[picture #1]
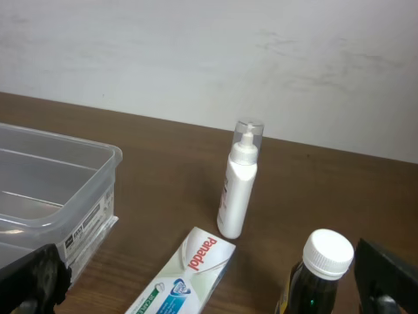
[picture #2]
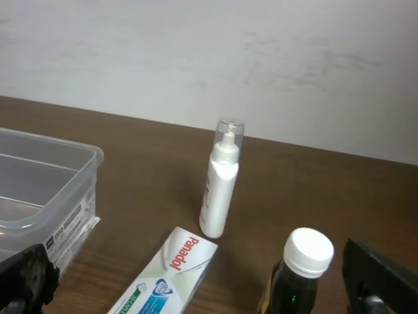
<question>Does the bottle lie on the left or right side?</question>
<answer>right</answer>
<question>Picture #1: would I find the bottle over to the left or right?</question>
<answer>right</answer>
